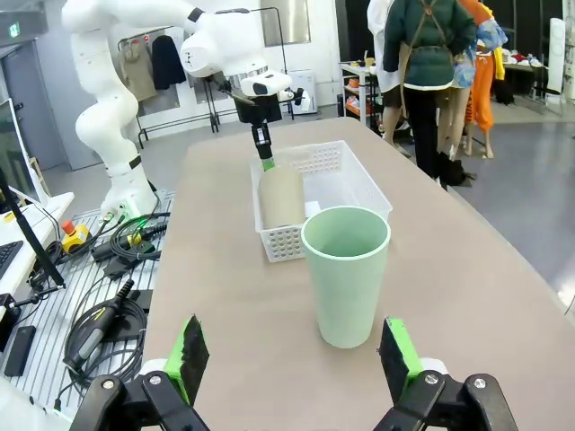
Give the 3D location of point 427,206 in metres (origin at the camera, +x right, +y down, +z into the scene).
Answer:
(0.273, -0.041, 0.605)

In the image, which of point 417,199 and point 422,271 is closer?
point 422,271

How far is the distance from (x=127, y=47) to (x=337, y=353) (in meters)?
4.187

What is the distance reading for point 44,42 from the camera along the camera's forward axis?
2841mm

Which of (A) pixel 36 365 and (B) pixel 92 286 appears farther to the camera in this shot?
(B) pixel 92 286

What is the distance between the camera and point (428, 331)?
0.378m

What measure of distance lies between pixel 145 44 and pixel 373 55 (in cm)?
267.7

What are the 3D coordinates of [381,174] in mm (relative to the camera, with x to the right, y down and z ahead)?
(212, -120, 723)

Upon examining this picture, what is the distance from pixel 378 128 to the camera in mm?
3097

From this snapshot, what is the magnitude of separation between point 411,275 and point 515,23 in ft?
18.467

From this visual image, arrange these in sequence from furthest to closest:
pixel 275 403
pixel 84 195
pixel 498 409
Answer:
1. pixel 84 195
2. pixel 275 403
3. pixel 498 409

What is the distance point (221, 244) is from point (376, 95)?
2.776 meters

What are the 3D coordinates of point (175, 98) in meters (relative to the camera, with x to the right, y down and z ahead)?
(-1.451, -1.655, 3.816)

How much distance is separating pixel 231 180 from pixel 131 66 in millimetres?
3592

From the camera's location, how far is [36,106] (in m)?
3.502

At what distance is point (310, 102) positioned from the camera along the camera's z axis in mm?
3957

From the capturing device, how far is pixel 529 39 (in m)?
3.645

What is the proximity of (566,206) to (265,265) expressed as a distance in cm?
254.9

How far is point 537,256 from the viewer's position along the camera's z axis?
5.050 feet

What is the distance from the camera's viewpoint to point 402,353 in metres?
0.105

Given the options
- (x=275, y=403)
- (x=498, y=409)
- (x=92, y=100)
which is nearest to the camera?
(x=498, y=409)

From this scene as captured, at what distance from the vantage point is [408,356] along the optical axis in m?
0.103

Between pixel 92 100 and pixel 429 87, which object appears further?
pixel 92 100
